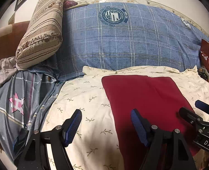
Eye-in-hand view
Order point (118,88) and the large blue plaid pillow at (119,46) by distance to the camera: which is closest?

The closer one is point (118,88).

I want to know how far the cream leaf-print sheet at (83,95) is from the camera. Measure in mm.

Estimated at 265 mm.

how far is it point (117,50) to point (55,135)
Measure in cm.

About 40.4 cm apart.

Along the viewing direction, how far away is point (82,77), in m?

About 0.407 m from the camera.

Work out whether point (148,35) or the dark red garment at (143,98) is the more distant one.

The more distant is point (148,35).

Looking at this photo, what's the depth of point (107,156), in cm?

About 11.3 cm from the camera.

